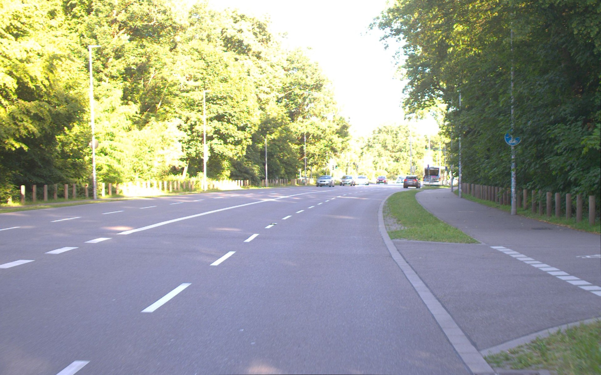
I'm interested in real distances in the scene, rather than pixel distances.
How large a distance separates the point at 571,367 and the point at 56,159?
49722 mm

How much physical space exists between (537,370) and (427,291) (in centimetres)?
559

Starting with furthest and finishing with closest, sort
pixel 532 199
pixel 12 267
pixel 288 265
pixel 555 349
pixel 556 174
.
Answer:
pixel 532 199
pixel 556 174
pixel 288 265
pixel 12 267
pixel 555 349

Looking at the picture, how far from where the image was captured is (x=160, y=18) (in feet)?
243

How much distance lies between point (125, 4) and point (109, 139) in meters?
12.1

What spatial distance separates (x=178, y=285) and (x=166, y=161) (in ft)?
211

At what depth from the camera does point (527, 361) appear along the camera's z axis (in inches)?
343

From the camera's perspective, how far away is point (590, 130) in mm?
29478

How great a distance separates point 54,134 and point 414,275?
34045 millimetres

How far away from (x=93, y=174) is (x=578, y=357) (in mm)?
54270

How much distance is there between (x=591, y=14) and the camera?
2848cm

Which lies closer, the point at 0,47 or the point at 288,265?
the point at 288,265

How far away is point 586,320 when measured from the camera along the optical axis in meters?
10.8

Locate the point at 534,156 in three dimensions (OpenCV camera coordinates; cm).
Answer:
(798, -90, 3625)

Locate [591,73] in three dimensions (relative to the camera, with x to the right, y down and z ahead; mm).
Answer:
(8777, -3282, 32155)

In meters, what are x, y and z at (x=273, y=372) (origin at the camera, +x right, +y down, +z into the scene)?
(-0.19, 1.45, 8.33)

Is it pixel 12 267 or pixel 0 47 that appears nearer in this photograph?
pixel 12 267

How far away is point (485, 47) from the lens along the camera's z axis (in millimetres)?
44383

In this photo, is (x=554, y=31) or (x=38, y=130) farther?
(x=38, y=130)

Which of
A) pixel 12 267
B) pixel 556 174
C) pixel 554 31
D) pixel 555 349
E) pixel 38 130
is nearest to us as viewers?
pixel 555 349

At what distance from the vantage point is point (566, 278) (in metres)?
15.2

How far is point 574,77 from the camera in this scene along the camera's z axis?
30.8m

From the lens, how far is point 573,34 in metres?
32.3
